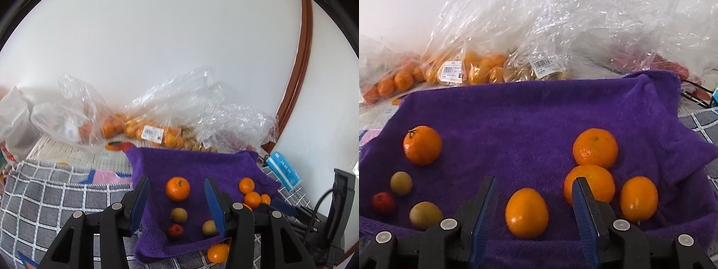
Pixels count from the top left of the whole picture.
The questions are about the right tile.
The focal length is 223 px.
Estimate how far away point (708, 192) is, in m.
0.131
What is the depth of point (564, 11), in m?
0.276
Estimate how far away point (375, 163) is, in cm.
19.3
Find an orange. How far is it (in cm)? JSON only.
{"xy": [526, 212], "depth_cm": 14.6}
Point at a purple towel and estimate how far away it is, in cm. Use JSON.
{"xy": [530, 115], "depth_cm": 27.2}
